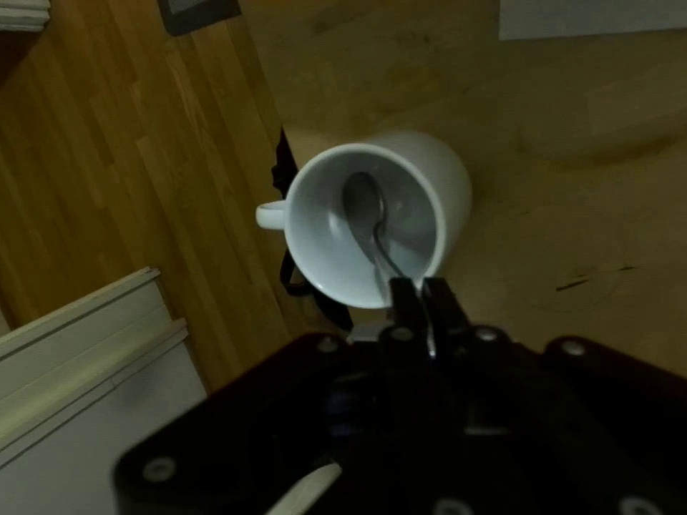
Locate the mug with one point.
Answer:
(446, 179)

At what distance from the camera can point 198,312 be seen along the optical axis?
168.3 centimetres

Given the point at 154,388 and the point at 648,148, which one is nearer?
the point at 648,148

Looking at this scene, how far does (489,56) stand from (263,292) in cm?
131.5

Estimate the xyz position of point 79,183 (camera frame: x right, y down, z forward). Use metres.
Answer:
(-0.882, -0.248, 1.715)

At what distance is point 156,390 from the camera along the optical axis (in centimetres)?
158.1

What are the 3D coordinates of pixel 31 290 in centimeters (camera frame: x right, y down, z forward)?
(-123.0, 12.8, 201.4)

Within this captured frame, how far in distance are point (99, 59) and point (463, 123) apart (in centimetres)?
153.9

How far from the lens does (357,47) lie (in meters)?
0.321

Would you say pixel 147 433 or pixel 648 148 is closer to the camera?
pixel 648 148

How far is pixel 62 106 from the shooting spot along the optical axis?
1.641m

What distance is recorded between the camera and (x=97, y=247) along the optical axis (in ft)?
5.843

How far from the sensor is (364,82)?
1.070 ft

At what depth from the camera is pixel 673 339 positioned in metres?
0.306

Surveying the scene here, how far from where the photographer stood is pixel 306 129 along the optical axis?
35.0 cm

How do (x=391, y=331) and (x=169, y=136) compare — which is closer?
(x=391, y=331)

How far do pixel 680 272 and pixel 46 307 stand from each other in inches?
86.13

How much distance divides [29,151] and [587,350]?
2.040 metres
